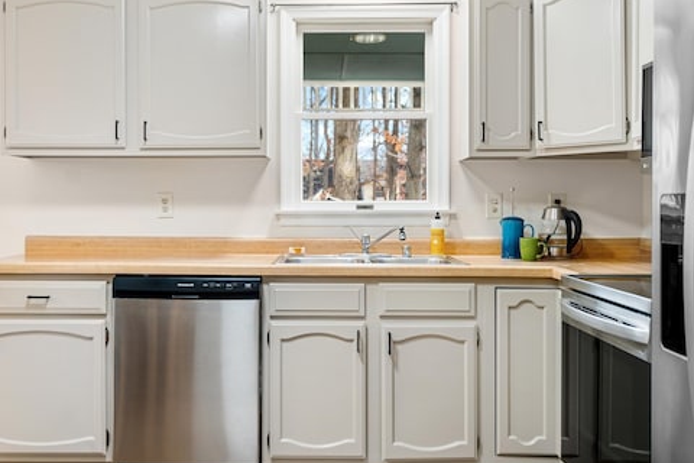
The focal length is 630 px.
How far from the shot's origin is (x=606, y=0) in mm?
2482

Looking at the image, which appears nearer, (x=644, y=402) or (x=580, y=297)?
(x=644, y=402)

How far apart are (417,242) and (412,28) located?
106 cm

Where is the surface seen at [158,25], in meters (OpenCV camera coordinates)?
(-0.82, -0.89, 2.69)

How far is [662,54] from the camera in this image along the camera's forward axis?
4.27 ft

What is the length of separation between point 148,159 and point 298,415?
142 centimetres

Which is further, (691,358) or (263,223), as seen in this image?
(263,223)

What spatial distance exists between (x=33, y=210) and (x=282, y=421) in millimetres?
1631

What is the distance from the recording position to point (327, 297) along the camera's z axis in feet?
8.06

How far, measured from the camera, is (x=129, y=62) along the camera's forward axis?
8.85 feet

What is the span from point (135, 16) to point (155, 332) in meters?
1.36

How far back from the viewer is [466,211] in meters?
3.07

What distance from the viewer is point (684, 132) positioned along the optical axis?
1221 mm

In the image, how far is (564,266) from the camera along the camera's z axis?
252cm

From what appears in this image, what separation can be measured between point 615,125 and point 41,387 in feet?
8.09

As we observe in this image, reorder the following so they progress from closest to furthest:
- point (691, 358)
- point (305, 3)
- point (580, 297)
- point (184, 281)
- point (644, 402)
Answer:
point (691, 358) → point (644, 402) → point (580, 297) → point (184, 281) → point (305, 3)

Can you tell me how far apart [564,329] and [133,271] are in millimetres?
1582

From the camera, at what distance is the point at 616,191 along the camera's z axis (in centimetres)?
305

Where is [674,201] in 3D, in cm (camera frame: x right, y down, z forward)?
(65, -6, 126)

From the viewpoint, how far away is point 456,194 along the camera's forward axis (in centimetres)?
308

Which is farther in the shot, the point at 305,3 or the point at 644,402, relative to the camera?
the point at 305,3

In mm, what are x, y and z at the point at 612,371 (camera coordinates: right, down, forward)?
(713, 374, 1719)

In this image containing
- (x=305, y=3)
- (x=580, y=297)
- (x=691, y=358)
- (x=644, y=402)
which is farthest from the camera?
(x=305, y=3)
